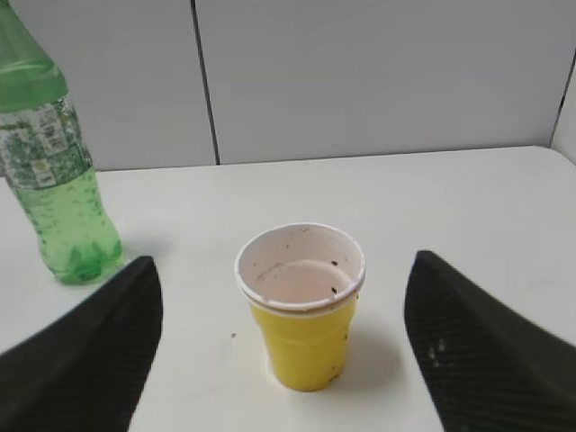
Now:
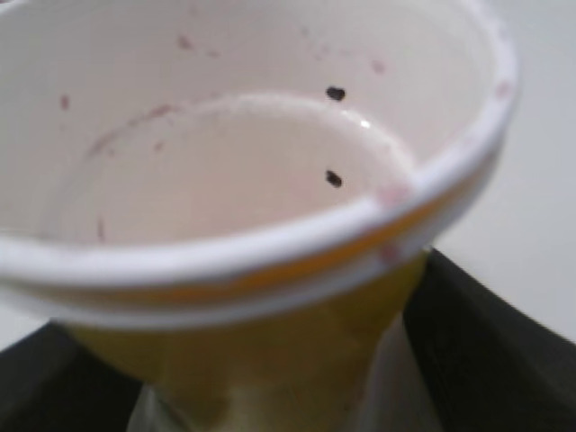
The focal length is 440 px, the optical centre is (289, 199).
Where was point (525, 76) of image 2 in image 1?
[444, 243]
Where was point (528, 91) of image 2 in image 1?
[443, 252]
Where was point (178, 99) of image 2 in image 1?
[283, 262]
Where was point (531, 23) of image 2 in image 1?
[456, 211]
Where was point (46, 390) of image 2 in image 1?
on the gripper
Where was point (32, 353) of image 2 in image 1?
on the gripper
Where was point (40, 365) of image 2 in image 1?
on the gripper
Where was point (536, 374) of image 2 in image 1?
on the gripper
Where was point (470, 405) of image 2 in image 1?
on the gripper
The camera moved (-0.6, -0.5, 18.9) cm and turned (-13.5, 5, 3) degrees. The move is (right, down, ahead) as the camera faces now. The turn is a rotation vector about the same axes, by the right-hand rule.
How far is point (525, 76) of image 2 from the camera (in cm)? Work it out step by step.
Same point in image 1: (444, 243)
Lens distortion: small
Without the rotation = (444, 243) rotated by (13.5, -5, -3) degrees = (402, 132)
Disparity in x = 402 - 525 = -123 px
Pixels from centre = 402 - 289 = 113 px
Depth = (focal length · move right - pixels from centre · move ahead) / disparity = (440 · (-0.6) - 113 · 18.9) / (-123) = (-264 - 2135.7) / (-123) = -2399.7 / (-123) = 19.5 cm
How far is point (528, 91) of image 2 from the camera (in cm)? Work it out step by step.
Same point in image 1: (443, 252)
Lens distortion: small
Without the rotation = (443, 252) rotated by (13.5, -5, -3) degrees = (401, 141)
Disparity in x = 401 - 528 = -127 px
Pixels from centre = 401 - 289 = 112 px
Depth = (focal length · move right - pixels from centre · move ahead) / disparity = (440 · (-0.6) - 112 · 18.9) / (-127) = (-264 - 2116.8) / (-127) = -2380.8 / (-127) = 18.7 cm
